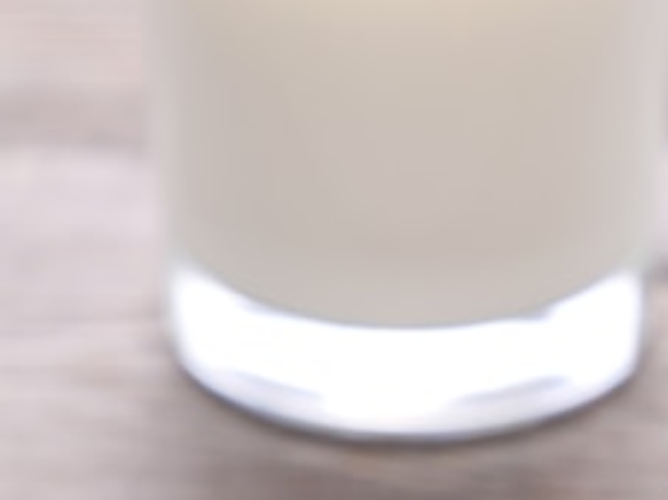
From the viewpoint of this photo, the spot at 334,298 is 52.8 centimetres away.
Relative to the camera, the glass base at 404,360 sits at a depth of 53.4 centimetres.
The segment joining the glass base at 404,360 and the spot at 334,298 has a length of 1.4 centimetres.
